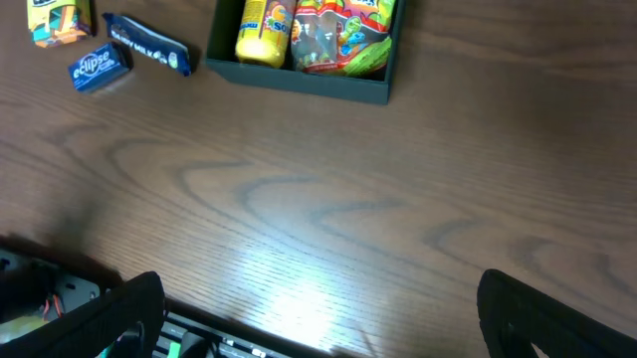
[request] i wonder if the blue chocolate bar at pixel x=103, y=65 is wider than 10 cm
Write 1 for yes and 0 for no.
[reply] 0
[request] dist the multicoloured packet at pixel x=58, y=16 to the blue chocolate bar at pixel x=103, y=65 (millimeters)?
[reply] 93 mm
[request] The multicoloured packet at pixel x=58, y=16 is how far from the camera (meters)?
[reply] 0.436 m
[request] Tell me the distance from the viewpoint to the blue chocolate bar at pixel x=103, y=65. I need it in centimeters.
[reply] 43.2 cm
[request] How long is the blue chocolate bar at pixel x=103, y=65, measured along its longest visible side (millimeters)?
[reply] 82 mm
